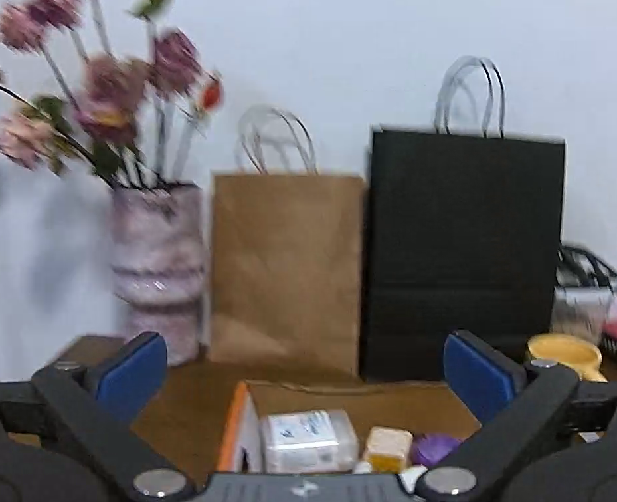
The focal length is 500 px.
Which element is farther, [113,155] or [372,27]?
[372,27]

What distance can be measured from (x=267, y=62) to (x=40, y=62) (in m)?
0.376

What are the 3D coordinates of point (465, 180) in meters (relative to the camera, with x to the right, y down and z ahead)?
(0.196, -0.086, 0.591)

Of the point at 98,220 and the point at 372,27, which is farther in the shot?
the point at 98,220

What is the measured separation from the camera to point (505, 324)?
0.618m

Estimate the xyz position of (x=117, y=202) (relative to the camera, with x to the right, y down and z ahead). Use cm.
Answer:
(-24.4, -6.0, 60.1)

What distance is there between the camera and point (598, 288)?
0.613 meters

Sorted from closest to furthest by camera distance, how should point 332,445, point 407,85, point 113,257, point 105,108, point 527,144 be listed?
point 332,445 → point 105,108 → point 527,144 → point 113,257 → point 407,85

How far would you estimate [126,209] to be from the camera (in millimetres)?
595

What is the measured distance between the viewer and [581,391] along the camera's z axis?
8.8 cm

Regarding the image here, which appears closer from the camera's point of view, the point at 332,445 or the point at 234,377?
the point at 332,445

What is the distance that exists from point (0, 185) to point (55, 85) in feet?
0.653

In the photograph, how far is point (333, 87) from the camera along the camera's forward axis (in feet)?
2.210

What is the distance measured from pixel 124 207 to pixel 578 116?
675mm

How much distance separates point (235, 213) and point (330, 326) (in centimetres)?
19.9

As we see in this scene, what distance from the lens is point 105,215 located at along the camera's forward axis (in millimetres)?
725

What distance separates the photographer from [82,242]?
736mm

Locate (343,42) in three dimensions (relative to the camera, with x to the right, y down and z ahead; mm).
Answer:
(50, -295, 659)

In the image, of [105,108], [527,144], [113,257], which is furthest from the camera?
[113,257]

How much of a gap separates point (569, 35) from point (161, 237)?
671mm

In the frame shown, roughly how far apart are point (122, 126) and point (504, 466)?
52.6 cm

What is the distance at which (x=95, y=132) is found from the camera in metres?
0.506

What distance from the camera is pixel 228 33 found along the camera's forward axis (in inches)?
26.03
